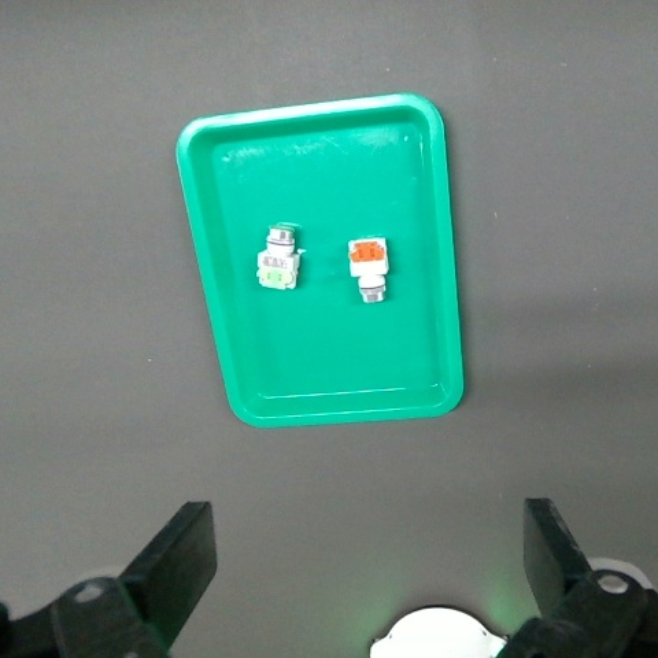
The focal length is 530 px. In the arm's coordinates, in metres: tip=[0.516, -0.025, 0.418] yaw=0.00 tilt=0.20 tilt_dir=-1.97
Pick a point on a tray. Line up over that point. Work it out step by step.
Tray: pixel (346, 370)
Spot straight below the gripper: (425, 288)
Gap right in the image ≈ -0.091 m
Gap up in the image ≈ -0.096 m
Image right, in the arm's axes = (cos(yaw), sin(yaw)) = (cos(0.00), sin(0.00)) = (1.000, 0.000)
Image up, in the arm's axes = (-sin(yaw), cos(yaw)) = (0.000, 1.000)
Move = gap right * image right + gap up * image up = -0.091 * (1.000, 0.000) + (-0.096) * (0.000, 1.000) = (-0.091, -0.096) m
Target = tip + move = (0.516, -0.025) + (-0.091, -0.096) = (0.425, -0.121) m
Distance to move = sqrt((-0.091)^2 + (-0.096)^2) = 0.132 m
Already lined up (within 0.02 m)? 0.132 >= 0.02, so no
